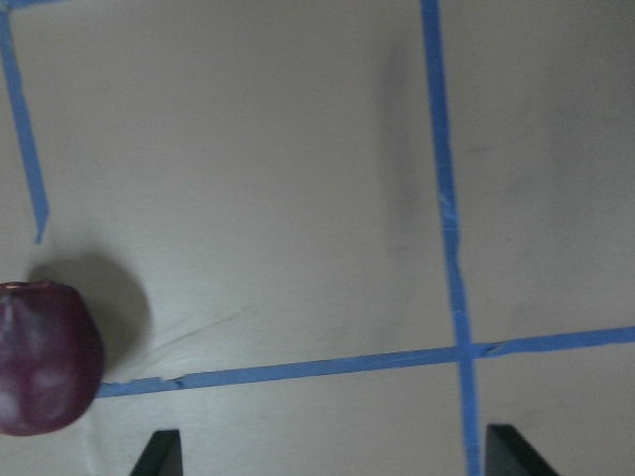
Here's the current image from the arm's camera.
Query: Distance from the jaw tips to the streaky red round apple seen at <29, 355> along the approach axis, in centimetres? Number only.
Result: 11.3
